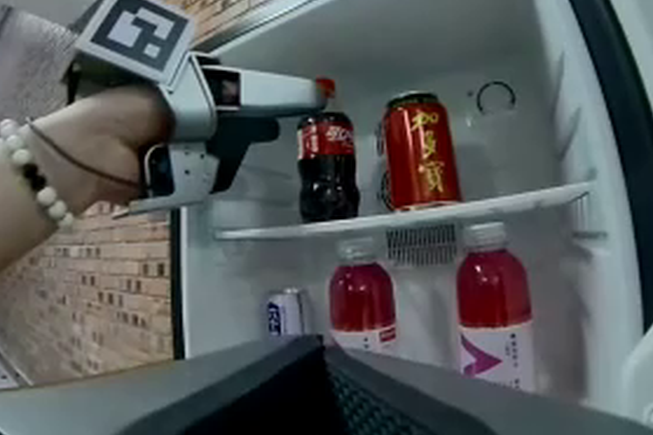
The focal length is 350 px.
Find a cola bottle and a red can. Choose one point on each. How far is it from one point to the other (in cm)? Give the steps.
Cola bottle: at (326, 136), depth ≈ 33.8 cm
Red can: at (415, 129), depth ≈ 31.9 cm
Gap in the image plane ≈ 8.2 cm
Depth gap = 33.8 - 31.9 = 1.9 cm
Straight-line distance = sqrt(gap in the image plane^2 + depth gap^2) = sqrt(8.2^2 + 1.9^2) = 8.4 cm
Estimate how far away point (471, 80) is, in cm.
42.1
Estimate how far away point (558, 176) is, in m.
0.340
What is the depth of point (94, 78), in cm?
21.5
